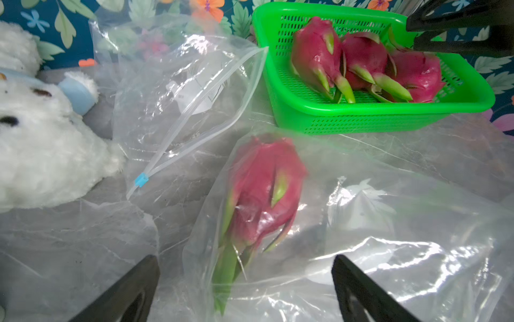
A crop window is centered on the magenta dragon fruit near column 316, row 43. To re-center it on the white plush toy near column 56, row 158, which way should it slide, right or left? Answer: left
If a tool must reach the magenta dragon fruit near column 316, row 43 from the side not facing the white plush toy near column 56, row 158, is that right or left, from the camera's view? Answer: right
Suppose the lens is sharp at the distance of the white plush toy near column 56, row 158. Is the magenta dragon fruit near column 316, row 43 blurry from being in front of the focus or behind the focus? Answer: behind the focus
